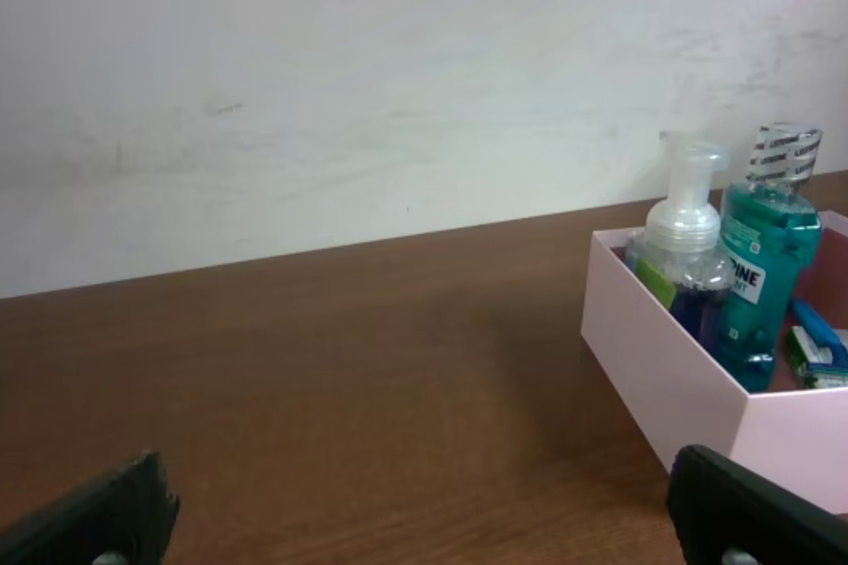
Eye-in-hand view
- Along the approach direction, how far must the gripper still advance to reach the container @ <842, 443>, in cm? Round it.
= 12
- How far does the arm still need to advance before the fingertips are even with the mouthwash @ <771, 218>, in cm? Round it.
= 23
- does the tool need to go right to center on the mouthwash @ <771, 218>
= Yep.
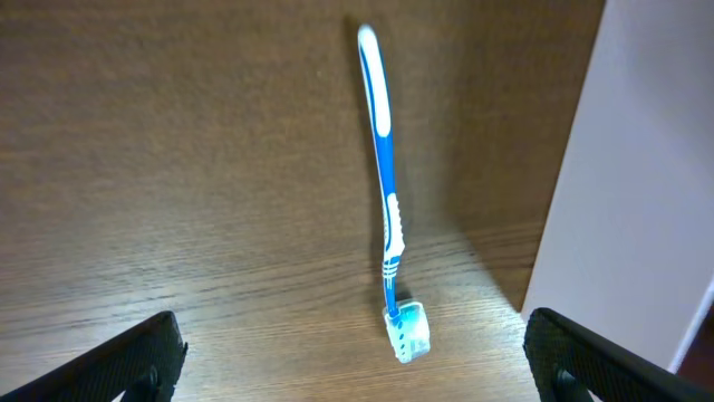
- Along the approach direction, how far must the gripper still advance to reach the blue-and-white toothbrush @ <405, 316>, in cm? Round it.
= 9
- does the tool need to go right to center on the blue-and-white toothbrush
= Yep.
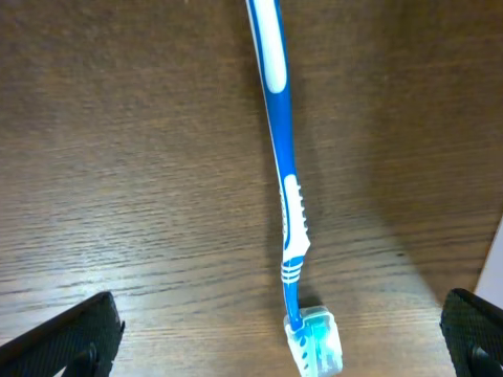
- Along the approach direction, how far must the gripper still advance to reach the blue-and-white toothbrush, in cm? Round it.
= 4
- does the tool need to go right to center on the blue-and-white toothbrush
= Yep.
